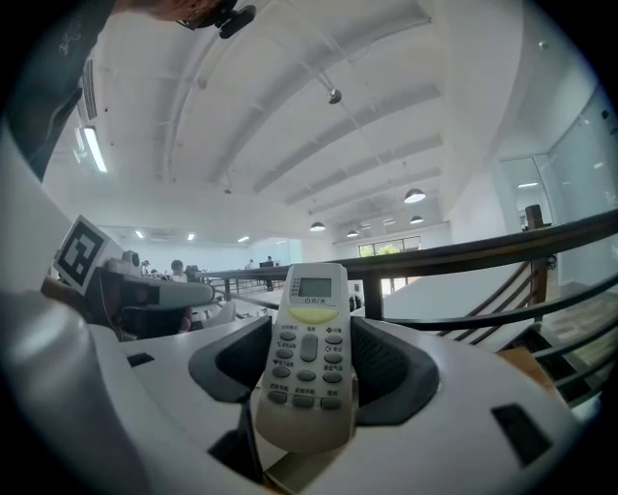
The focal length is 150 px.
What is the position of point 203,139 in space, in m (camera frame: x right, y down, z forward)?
(-2.176, -2.194, 2.189)

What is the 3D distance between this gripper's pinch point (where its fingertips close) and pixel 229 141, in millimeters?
3713

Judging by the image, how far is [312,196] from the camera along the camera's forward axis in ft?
17.884

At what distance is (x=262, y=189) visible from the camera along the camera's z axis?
4490 mm

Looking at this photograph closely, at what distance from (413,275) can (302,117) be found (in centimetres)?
324.0

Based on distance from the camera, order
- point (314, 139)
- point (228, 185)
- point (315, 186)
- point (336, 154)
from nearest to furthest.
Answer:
1. point (314, 139)
2. point (336, 154)
3. point (228, 185)
4. point (315, 186)

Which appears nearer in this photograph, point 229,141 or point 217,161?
point 229,141

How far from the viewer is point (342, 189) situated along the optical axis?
5.036m

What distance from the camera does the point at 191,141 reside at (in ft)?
6.923

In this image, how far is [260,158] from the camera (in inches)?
129.26

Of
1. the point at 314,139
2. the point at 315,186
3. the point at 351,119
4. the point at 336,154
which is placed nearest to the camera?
the point at 351,119

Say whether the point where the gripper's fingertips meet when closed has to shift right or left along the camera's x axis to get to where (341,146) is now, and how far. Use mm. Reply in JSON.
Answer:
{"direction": "right", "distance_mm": 782}

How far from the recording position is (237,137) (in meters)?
2.444

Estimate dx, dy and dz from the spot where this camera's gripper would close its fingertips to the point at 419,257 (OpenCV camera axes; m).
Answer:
(0.325, -0.023, 0.260)

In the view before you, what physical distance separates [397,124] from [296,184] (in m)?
3.418

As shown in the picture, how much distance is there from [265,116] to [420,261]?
120.06 inches

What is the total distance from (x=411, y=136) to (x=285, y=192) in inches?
171.90

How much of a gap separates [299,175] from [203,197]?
3.032m

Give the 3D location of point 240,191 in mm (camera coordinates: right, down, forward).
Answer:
(-2293, -1838, 4441)

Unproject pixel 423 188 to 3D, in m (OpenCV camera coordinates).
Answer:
(4.262, -2.220, 4.466)

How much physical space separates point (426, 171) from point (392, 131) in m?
2.269

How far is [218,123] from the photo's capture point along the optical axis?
6.405 feet

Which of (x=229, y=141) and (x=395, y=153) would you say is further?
(x=395, y=153)

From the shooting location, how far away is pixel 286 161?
3628 millimetres

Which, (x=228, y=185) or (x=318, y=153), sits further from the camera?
(x=228, y=185)

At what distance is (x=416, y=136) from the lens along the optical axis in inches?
101.90
